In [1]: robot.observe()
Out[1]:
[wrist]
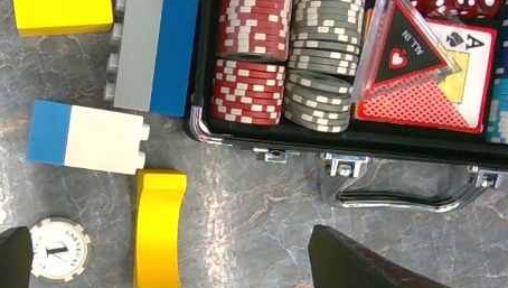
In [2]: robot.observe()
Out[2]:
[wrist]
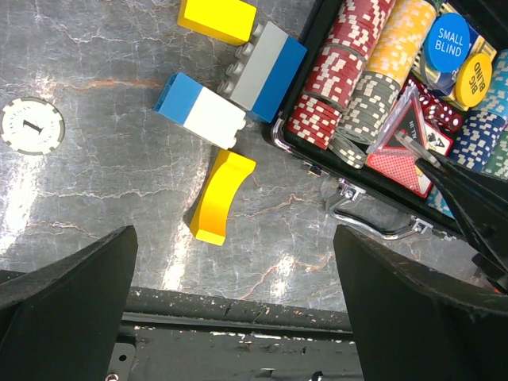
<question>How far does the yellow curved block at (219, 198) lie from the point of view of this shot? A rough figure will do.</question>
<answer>Approx. 291 mm</answer>
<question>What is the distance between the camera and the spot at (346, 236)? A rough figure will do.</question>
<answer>Approx. 134 mm</answer>
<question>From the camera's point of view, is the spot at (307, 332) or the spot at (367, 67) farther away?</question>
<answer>The spot at (307, 332)</answer>
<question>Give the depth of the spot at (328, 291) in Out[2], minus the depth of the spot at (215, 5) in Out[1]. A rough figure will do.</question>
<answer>106 mm</answer>
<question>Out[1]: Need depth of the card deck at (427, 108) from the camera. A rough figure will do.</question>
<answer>Approx. 322 mm</answer>
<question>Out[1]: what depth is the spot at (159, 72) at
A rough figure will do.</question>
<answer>Approx. 257 mm</answer>
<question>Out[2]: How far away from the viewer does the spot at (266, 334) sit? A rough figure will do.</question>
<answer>Approx. 357 mm</answer>
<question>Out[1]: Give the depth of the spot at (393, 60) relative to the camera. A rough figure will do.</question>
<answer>Approx. 299 mm</answer>
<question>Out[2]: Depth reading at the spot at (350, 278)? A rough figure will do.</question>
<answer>Approx. 128 mm</answer>
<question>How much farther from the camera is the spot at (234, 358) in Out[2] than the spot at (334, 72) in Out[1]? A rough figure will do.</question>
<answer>69 mm</answer>
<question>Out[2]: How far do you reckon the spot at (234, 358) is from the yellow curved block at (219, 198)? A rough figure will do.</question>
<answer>Approx. 173 mm</answer>
